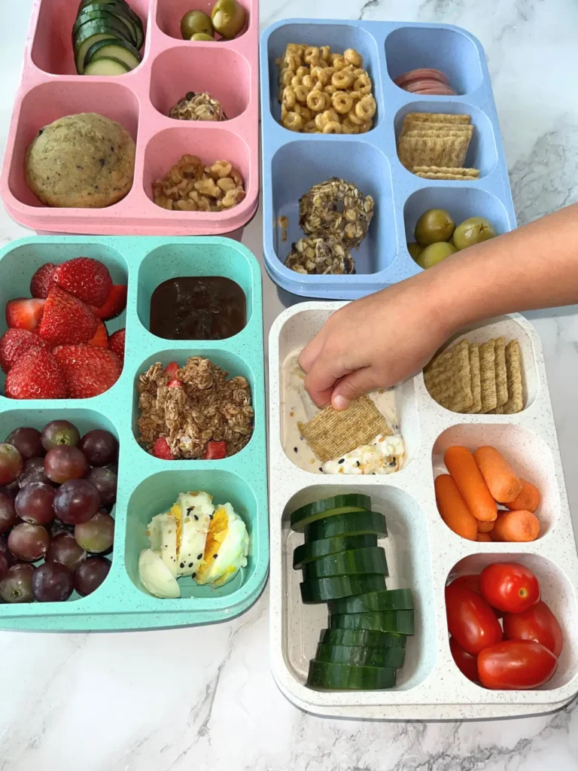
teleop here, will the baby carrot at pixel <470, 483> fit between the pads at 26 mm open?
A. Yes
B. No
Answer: A
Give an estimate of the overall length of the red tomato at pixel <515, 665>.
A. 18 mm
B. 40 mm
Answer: B
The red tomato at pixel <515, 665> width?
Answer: 25 mm
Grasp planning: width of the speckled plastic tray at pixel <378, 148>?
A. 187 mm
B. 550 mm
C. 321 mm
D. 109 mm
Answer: A
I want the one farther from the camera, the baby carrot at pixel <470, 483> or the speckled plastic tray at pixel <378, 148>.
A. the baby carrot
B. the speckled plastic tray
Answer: B
